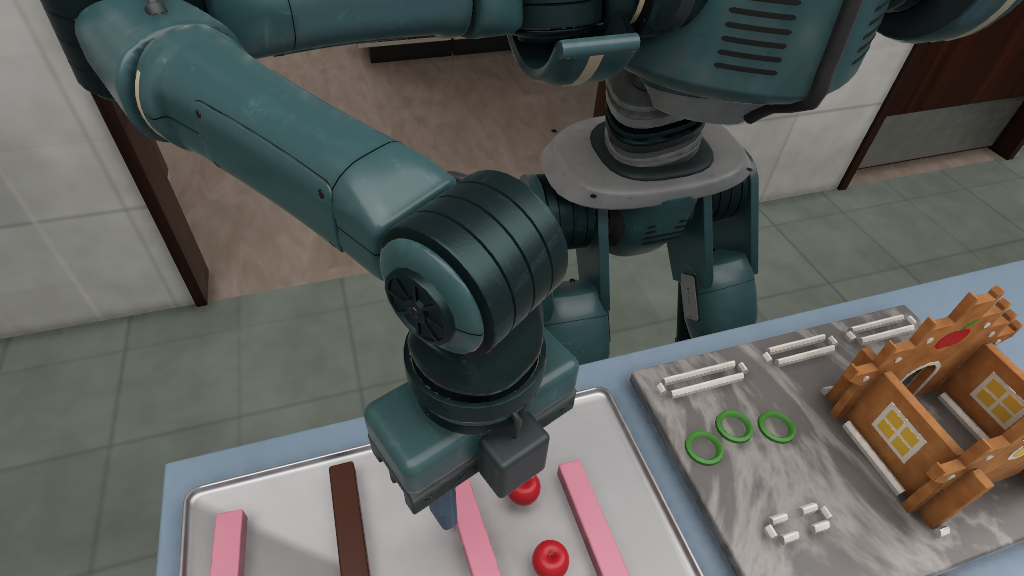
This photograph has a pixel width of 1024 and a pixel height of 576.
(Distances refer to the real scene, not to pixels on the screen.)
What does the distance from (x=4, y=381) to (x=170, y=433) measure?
1.624 ft

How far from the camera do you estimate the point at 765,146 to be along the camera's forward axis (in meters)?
2.03

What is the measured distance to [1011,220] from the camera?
2.22 meters

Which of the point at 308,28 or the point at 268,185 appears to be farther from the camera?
the point at 308,28

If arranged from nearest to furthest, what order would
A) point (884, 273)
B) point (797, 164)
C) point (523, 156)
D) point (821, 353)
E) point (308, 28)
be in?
1. point (308, 28)
2. point (821, 353)
3. point (884, 273)
4. point (797, 164)
5. point (523, 156)

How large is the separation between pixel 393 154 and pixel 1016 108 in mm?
3102

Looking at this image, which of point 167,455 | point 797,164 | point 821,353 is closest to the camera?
point 821,353

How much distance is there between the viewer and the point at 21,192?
137.4 centimetres

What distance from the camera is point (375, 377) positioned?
1601mm

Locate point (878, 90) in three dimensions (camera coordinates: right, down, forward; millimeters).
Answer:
(1233, -665, 2005)

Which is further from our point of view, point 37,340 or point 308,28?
point 37,340

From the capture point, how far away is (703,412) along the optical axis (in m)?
0.54

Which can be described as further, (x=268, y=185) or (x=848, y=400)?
(x=848, y=400)

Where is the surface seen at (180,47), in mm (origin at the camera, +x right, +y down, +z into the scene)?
(-163, -118, 293)

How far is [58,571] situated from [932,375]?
157.1 centimetres

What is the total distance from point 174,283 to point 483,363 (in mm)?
1707

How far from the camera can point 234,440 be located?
1454mm

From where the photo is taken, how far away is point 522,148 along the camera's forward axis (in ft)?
7.90

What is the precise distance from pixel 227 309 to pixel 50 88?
70.5 cm

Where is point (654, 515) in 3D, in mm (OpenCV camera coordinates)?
(116, 185, 484)

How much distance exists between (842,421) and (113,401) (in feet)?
5.39

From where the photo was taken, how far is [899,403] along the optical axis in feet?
1.57

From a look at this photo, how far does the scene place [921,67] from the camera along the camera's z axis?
6.878 feet
